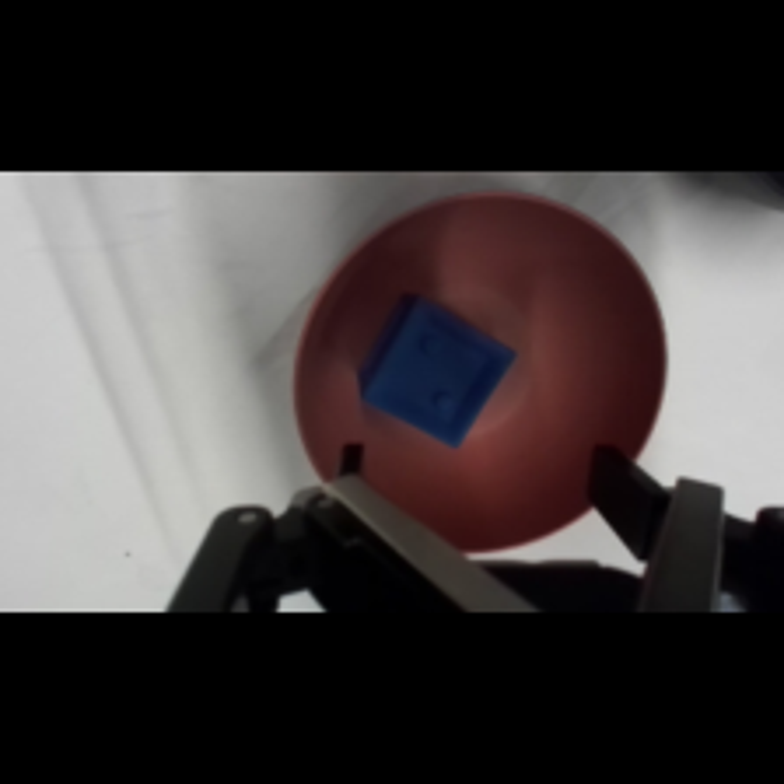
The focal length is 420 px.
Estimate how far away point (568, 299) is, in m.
0.23
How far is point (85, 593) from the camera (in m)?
0.29
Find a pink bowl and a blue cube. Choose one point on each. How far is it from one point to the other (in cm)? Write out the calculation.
Pink bowl: at (579, 334), depth ≈ 23.3 cm
Blue cube: at (439, 369), depth ≈ 21.3 cm
Difference across the image ≈ 8.2 cm
Depth difference = 23.3 − 21.3 = 2.0 cm
Distance = √(difference across the image² + depth difference²) = √(8.2² + 2.0²) = 8.4 cm
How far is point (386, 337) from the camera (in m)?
0.22
